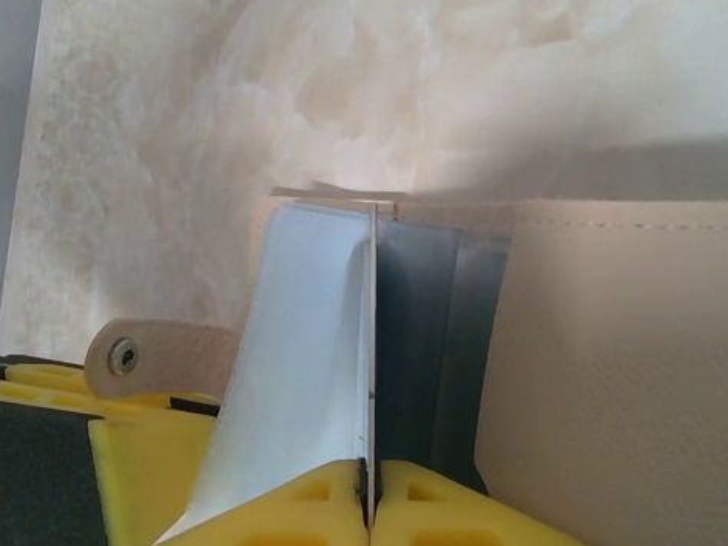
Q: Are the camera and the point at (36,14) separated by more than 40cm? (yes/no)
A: yes
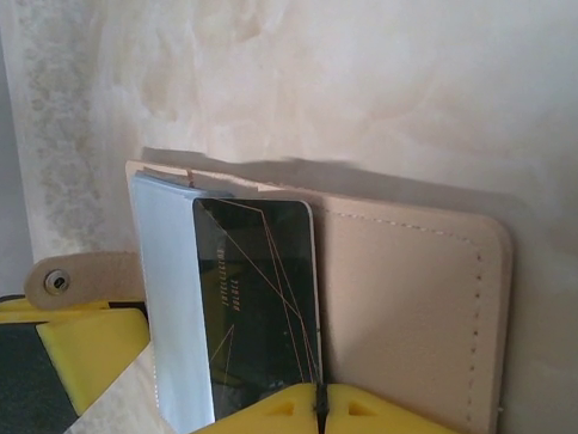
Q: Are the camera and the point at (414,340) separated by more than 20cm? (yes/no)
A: no
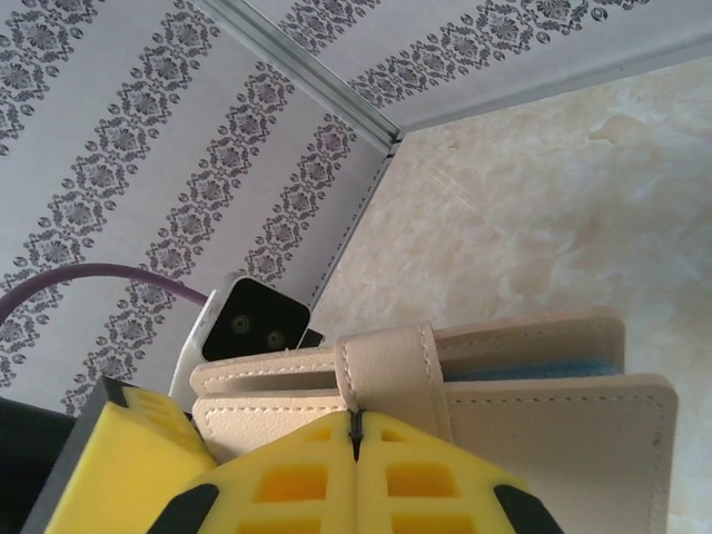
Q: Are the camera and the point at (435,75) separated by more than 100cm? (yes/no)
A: no
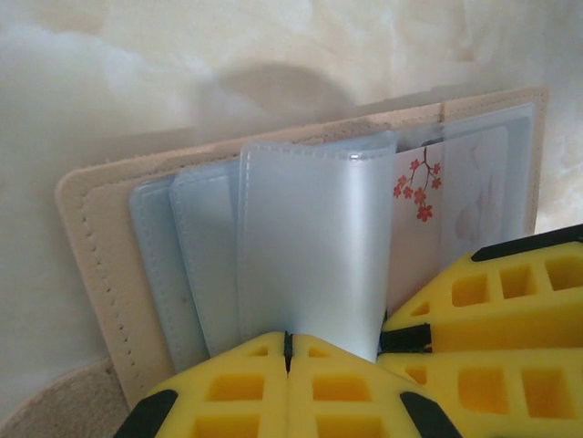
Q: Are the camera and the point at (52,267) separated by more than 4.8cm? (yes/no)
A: yes
